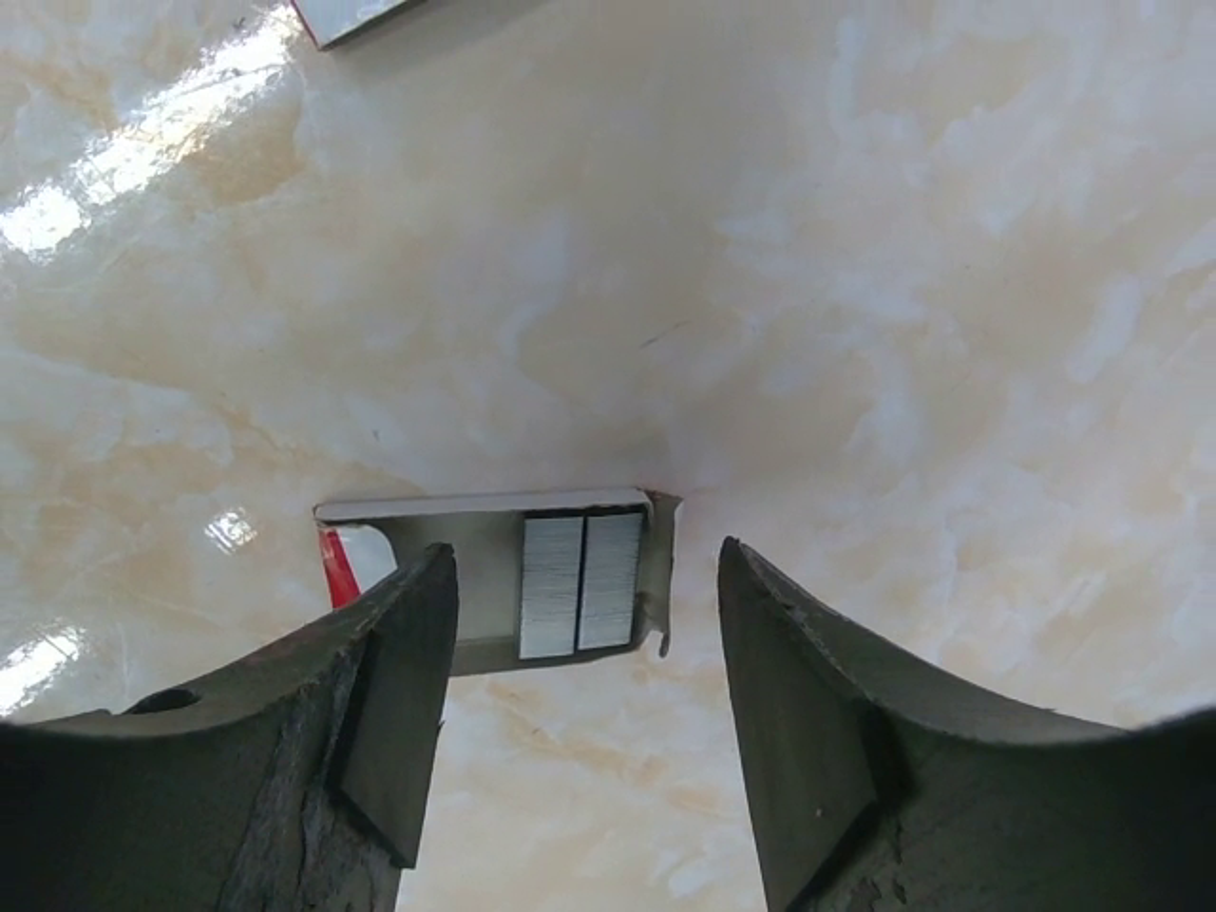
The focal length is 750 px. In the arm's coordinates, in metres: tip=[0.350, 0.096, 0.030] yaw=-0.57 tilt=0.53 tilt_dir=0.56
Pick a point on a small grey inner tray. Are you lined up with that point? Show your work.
Small grey inner tray: pixel (485, 570)
Where the gripper would land: (574, 531)
Error right in the picture ≈ -0.019 m
Error up in the picture ≈ -0.007 m
Picture right, in the arm's axes = (cos(yaw), sin(yaw)) = (cos(-0.57), sin(-0.57)) = (0.842, -0.540)
Picture up, in the arm's axes = (-sin(yaw), cos(yaw)) = (0.540, 0.842)
Move = error right · picture right + error up · picture up = -0.019 · (0.842, -0.540) + (-0.007) · (0.540, 0.842) = (-0.020, 0.004) m
New position = tip + move = (0.350, 0.096) + (-0.020, 0.004) = (0.330, 0.100) m
Length of the move = √((-0.020)² + 0.004²) = 0.02040 m
Lined up (within 0.02 m)? 0.02040 ≥ 0.02, so no
